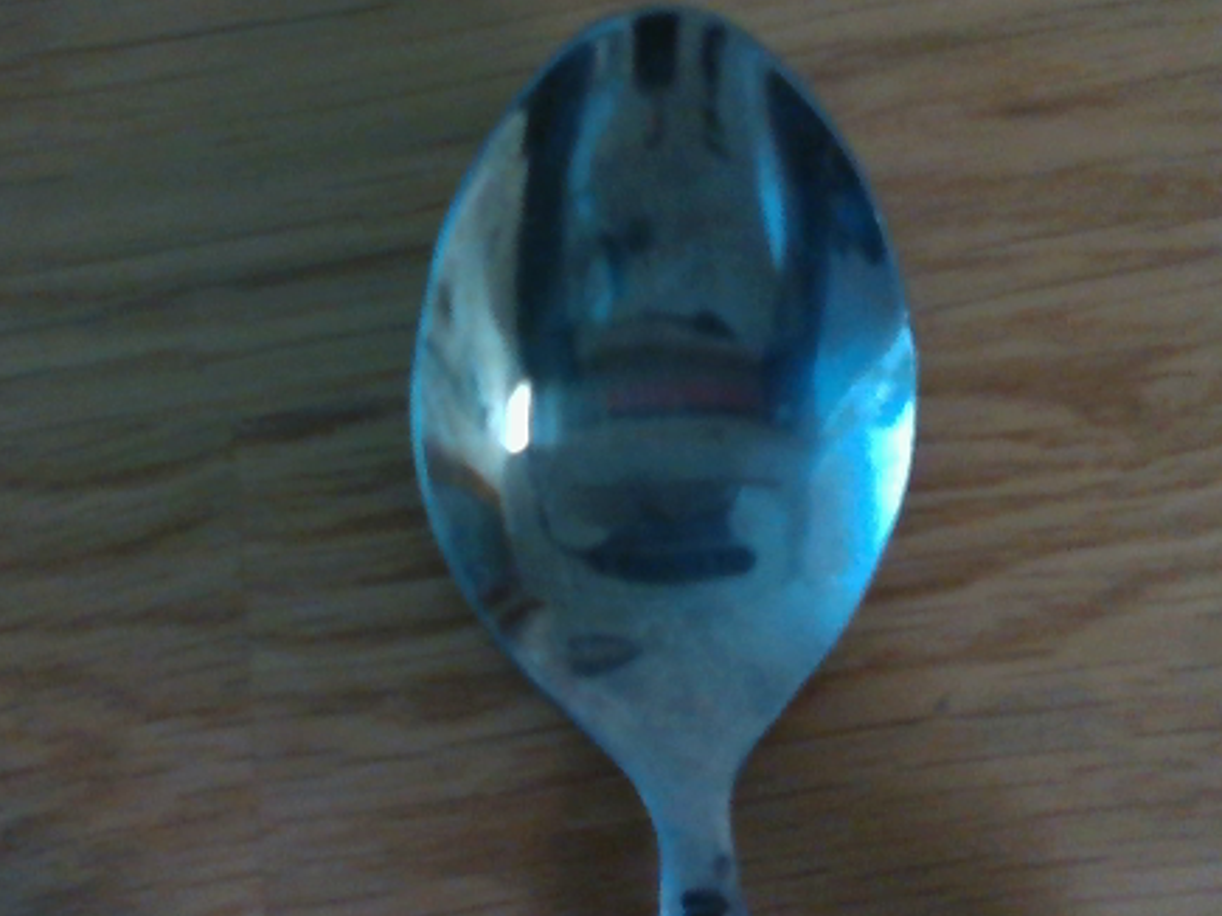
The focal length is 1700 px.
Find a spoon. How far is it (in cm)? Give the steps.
Location: (664, 375)
Edge pixels: (419, 474), (877, 558)
Size in pixels = sqrt((877 - 419)^2 + (558 - 474)^2) = 466 px
Actual size ≈ 3.5 cm
Depth = focal length * actual size / size in pixels = 1700 * 3.5 / 466 = 12.8 cm
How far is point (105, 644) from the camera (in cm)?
14.5
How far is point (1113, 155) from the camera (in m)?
0.151
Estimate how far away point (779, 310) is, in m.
0.127
